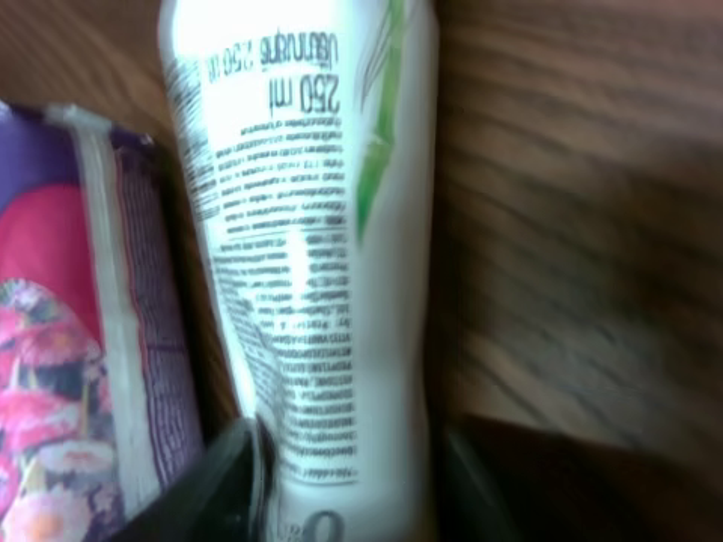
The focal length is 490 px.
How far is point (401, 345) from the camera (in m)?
0.075
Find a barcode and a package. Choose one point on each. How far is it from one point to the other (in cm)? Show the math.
Barcode: pixel (183, 74), depth ≈ 7.8 cm
Package: pixel (36, 435), depth ≈ 9.6 cm
Gap in the image plane ≈ 7.3 cm
Depth gap = 9.6 − 7.8 = 1.8 cm
Straight-line distance = √(gap in the image plane² + depth gap²) = √(7.3² + 1.8²) = 7.5 cm
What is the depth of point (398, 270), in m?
0.075
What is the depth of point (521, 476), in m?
0.092
